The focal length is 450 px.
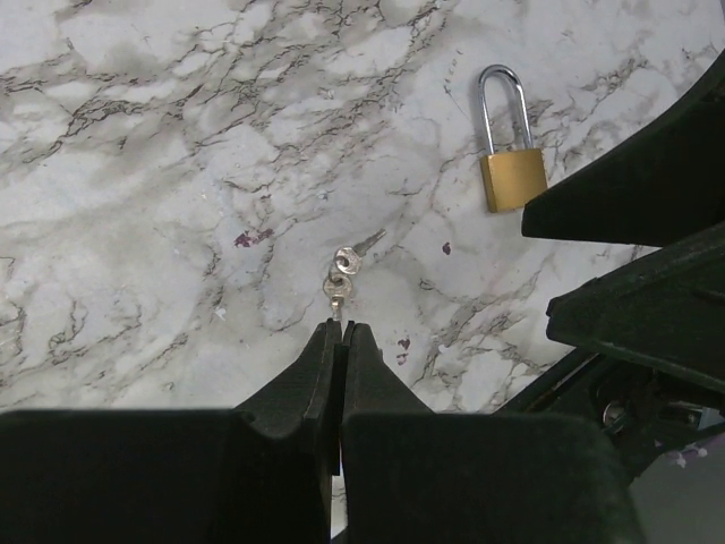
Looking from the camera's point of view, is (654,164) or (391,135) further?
(391,135)

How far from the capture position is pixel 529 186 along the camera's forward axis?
354 mm

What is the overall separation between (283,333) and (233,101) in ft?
0.491

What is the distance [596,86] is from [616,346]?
0.379 m

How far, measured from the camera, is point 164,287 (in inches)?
10.22

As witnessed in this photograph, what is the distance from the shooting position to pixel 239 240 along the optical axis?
277 mm

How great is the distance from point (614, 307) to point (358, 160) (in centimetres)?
22.6

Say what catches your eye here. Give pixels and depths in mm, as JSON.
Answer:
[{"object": "worktop", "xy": [136, 170], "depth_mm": 253}]

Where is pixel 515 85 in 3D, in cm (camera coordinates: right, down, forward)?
(12.1, -15.6, 35.8)

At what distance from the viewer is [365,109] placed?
312 millimetres

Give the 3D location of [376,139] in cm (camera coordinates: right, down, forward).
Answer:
(0.7, -9.8, 31.6)

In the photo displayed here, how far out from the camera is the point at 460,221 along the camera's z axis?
346 millimetres

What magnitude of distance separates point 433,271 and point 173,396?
19.6 cm

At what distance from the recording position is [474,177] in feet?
1.152

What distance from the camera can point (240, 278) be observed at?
278 mm

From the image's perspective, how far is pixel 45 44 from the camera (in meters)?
0.235

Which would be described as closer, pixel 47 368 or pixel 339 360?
pixel 339 360

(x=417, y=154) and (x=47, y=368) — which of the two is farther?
(x=417, y=154)
